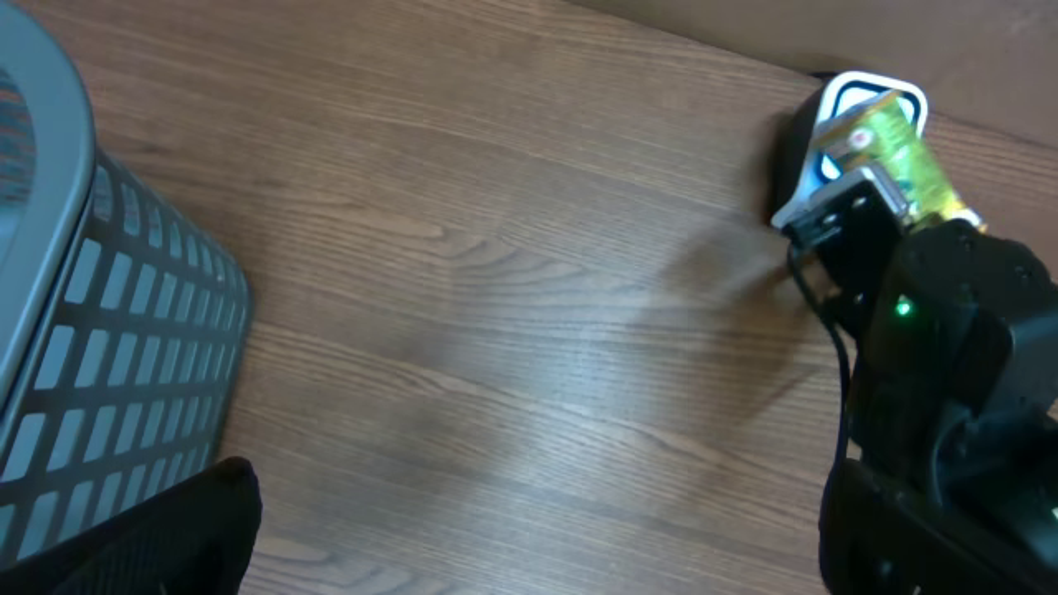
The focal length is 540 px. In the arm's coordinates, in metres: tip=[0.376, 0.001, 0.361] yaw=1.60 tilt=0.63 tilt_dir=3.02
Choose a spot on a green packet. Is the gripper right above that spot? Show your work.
Green packet: at (868, 134)
Going straight down, the gripper lands at: (483, 411)
Offset right in the picture ~ 0.260 m
Offset up in the picture ~ 0.194 m
Picture right, in the arm's axes = (cos(yaw), sin(yaw)) = (cos(1.60), sin(1.60)) = (-0.029, 1.000)
Picture up, in the arm's axes = (-sin(yaw), cos(yaw)) = (-1.000, -0.029)
Move = offset right * picture right + offset up * picture up = 0.260 * (-0.029, 1.000) + 0.194 * (-1.000, -0.029) = (-0.202, 0.254) m
Target = tip + move = (0.376, 0.001) + (-0.202, 0.254) = (0.174, 0.255) m
Distance to move = sqrt((-0.202)**2 + 0.254**2) = 0.325 m
Lined up (within 0.02 m)? 0.325 >= 0.02, so no
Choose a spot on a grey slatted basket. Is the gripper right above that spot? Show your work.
Grey slatted basket: at (126, 304)
Going straight down, the gripper lands at: (483, 411)
Offset right in the picture ~ -0.175 m
Offset up in the picture ~ 0.056 m
Picture right, in the arm's axes = (cos(yaw), sin(yaw)) = (cos(1.60), sin(1.60)) = (-0.029, 1.000)
Picture up, in the arm's axes = (-sin(yaw), cos(yaw)) = (-1.000, -0.029)
Move = offset right * picture right + offset up * picture up = -0.175 * (-0.029, 1.000) + 0.056 * (-1.000, -0.029) = (-0.051, -0.177) m
Target = tip + move = (0.376, 0.001) + (-0.051, -0.177) = (0.325, -0.176) m
Distance to move = sqrt((-0.051)**2 + (-0.177)**2) = 0.184 m
Lined up (within 0.02 m)? 0.184 >= 0.02, so no
